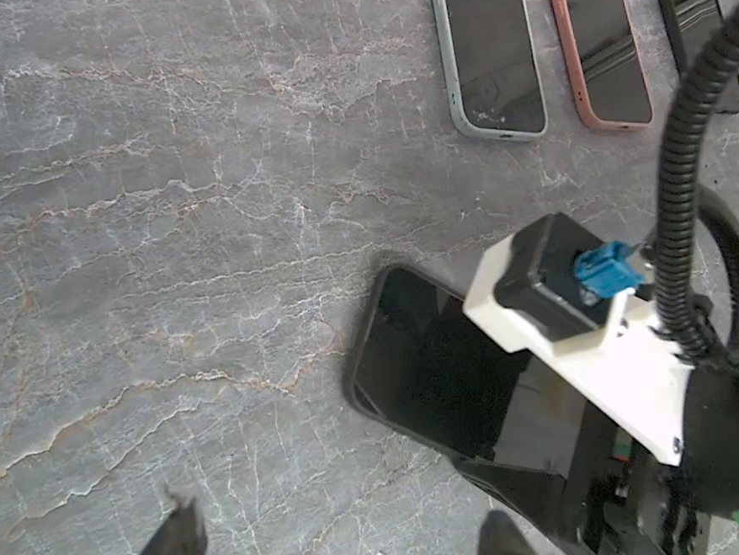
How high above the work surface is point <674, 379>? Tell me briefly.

It's 11.0 centimeters up.

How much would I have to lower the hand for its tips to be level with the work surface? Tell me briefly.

I'd estimate 16.3 centimeters.

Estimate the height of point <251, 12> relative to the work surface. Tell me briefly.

Its height is 0.0 centimeters.

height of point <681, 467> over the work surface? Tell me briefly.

Its height is 10.5 centimeters.

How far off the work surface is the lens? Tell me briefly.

It's 25.8 centimeters up.

